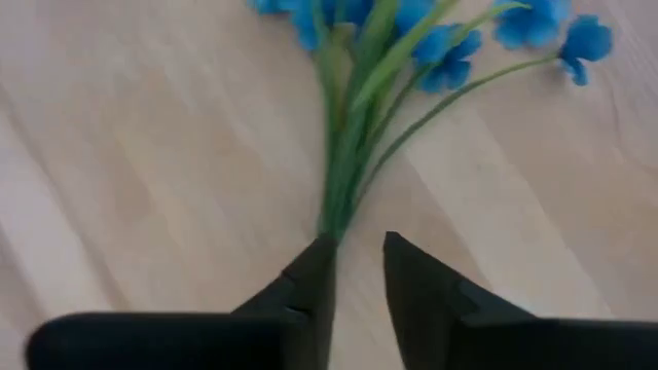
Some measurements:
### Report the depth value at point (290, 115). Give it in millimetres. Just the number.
193

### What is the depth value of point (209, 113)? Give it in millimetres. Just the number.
196

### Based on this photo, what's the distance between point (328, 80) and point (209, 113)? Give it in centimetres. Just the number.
7.3

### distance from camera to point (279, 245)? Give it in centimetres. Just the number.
19.2

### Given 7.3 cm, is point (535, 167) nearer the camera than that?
no

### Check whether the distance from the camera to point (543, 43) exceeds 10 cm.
yes

